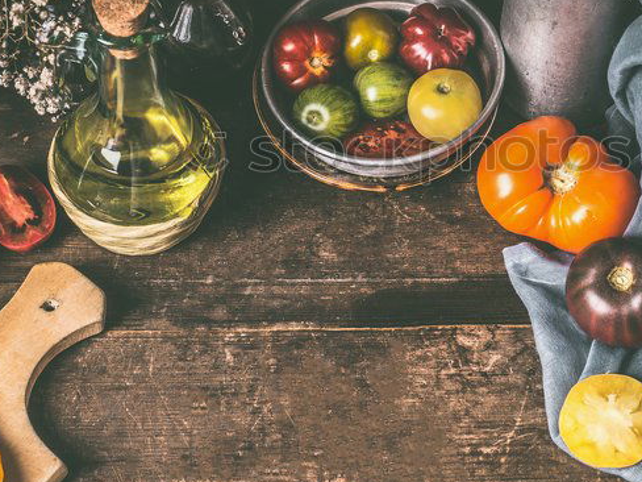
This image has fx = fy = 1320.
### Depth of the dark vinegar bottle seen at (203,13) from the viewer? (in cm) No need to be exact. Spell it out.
eighty-two centimetres

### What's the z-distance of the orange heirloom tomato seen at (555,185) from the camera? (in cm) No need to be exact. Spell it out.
eighty centimetres

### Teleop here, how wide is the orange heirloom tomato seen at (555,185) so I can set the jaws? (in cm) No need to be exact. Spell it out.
ten centimetres

